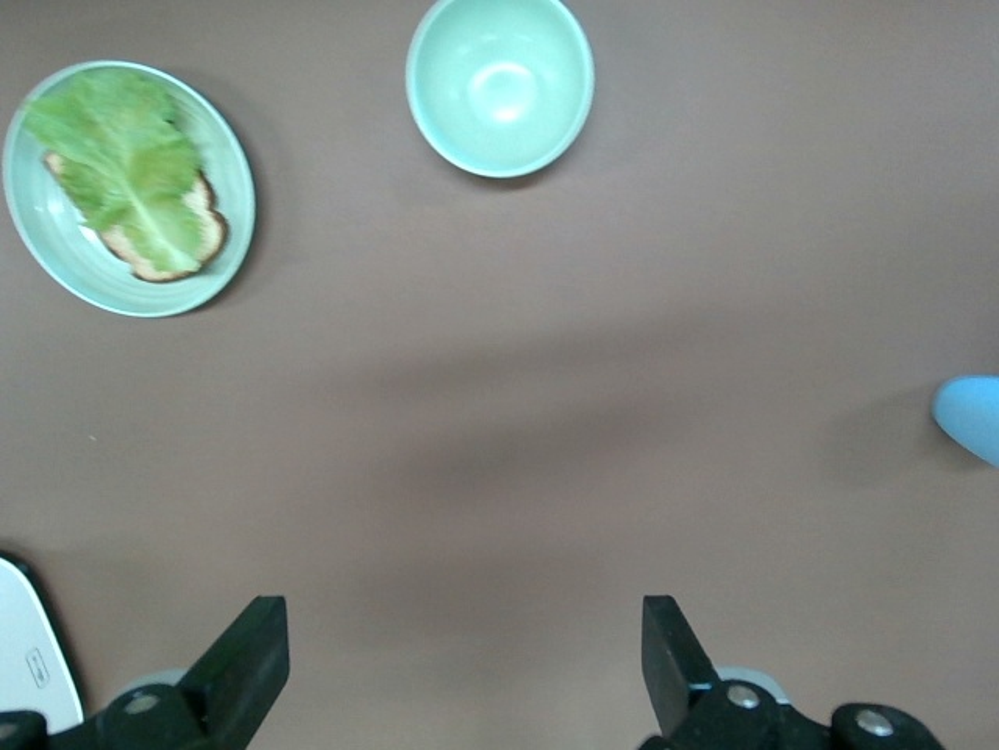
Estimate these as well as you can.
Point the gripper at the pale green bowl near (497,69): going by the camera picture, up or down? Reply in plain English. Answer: The gripper, to aim squarely at the pale green bowl near (497,69), must move in the image up.
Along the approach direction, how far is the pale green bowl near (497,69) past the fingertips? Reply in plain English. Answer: The pale green bowl near (497,69) lies ahead of the gripper tips, along the gripper axis, by 33.8 cm.
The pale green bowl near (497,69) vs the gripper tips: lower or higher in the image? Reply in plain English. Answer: The pale green bowl near (497,69) is higher in the image.
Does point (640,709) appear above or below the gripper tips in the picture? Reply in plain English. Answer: Point (640,709) appears below the gripper tips in the picture.
